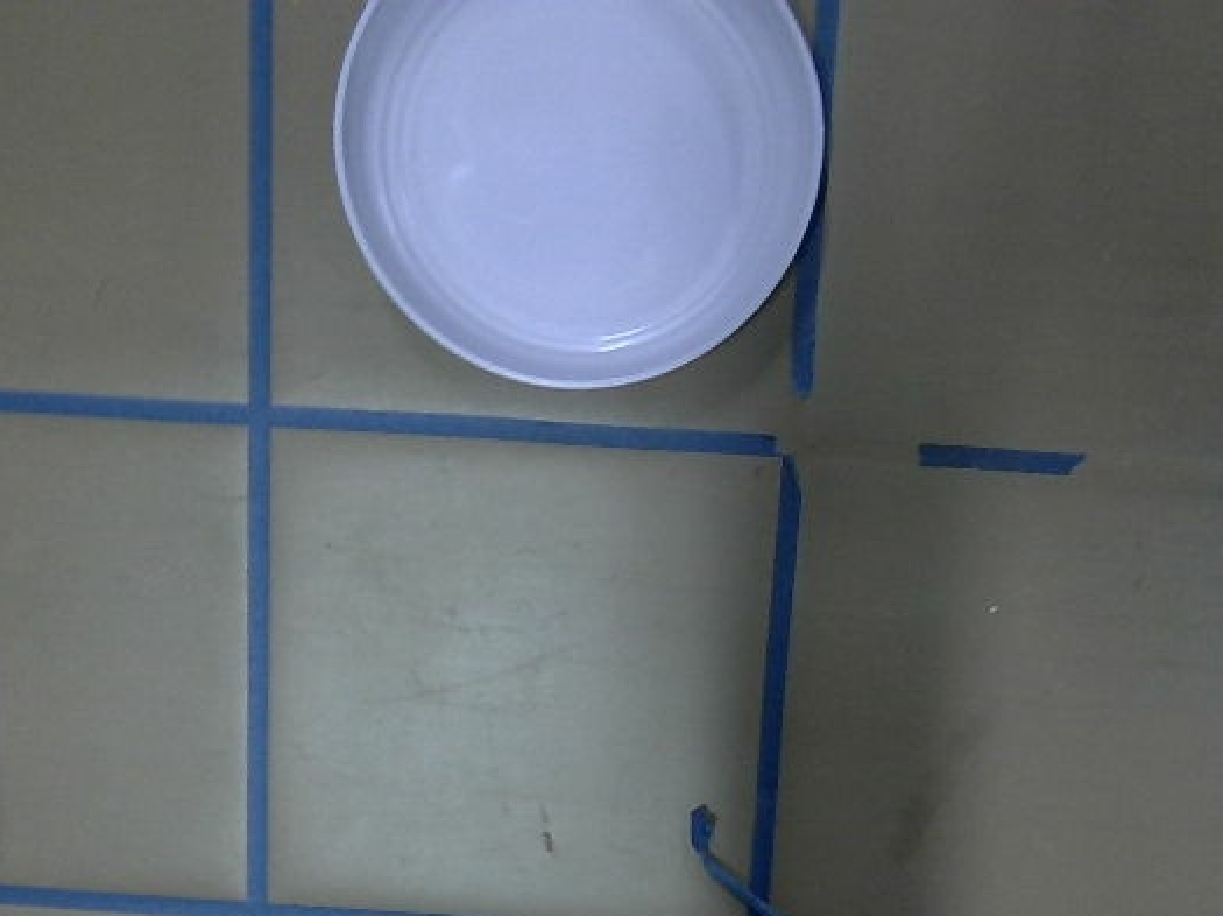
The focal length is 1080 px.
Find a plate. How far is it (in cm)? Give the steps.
Pixel: (578, 180)
Opposite edges: (341, 194), (814, 194)
Span in pixels = 814 - 341 = 473 px
Physical span ~ 19.8 cm
Distance from the camera = focal length * physical span / span in pixels = 1080 * 19.8 / 473 = 45.2 cm
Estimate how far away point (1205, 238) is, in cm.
47.2
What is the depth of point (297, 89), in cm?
46.7
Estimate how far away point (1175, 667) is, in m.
0.502
